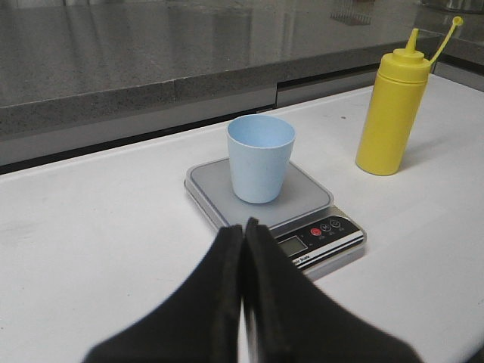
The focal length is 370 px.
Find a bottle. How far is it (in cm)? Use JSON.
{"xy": [392, 110], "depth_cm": 49.7}
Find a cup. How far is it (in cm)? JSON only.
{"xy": [259, 157], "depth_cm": 37.8}
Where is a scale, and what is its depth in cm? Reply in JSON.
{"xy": [310, 203], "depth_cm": 43.5}
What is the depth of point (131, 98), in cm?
56.1
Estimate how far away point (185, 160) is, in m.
0.566
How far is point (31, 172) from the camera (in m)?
0.524
